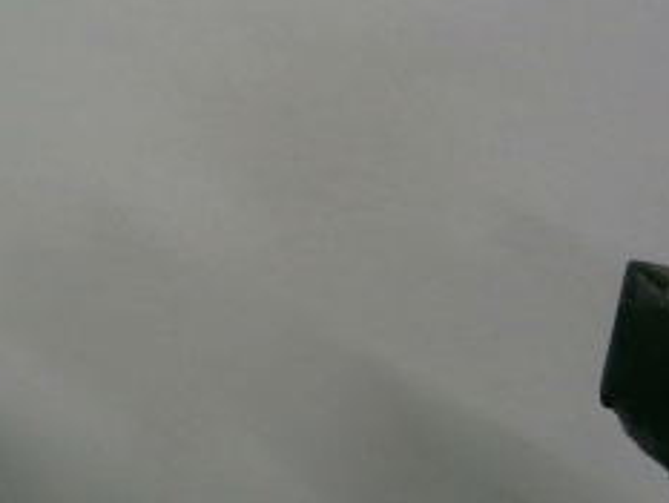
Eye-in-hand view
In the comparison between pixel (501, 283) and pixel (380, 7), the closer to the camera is pixel (501, 283).
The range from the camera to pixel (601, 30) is 18 cm.
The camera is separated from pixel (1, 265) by 15 cm.
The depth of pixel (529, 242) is 16 cm.
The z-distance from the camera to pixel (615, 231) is 16 cm.
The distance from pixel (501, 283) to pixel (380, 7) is 9 cm.
